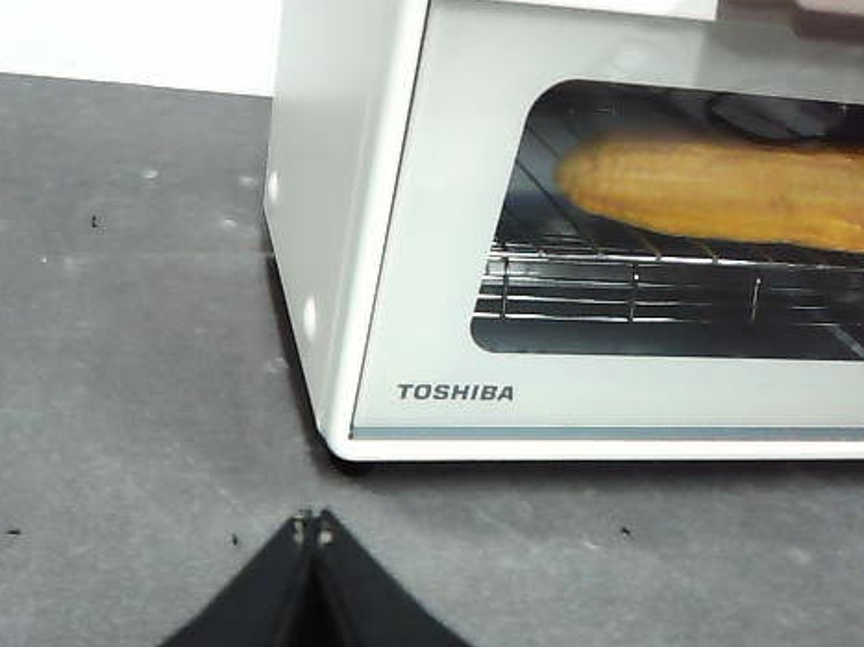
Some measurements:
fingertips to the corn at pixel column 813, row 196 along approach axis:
0.156 meters
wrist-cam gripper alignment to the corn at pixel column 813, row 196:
right: 0.153 meters, then up: 0.030 meters
